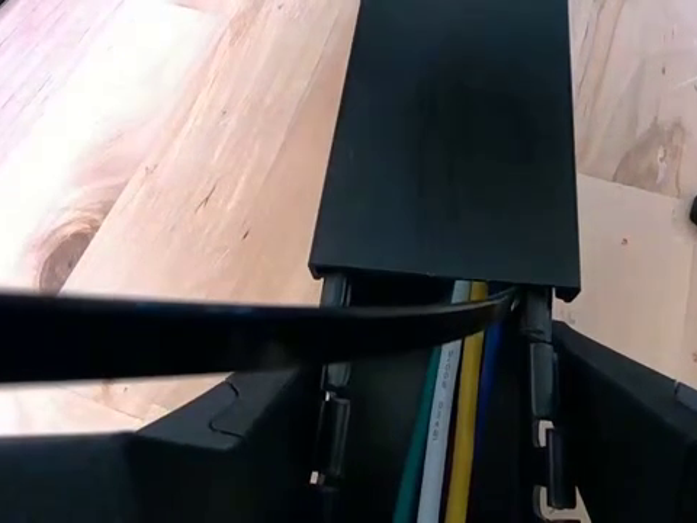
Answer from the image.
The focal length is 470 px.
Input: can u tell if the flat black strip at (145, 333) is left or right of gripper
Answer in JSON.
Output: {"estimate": "left"}
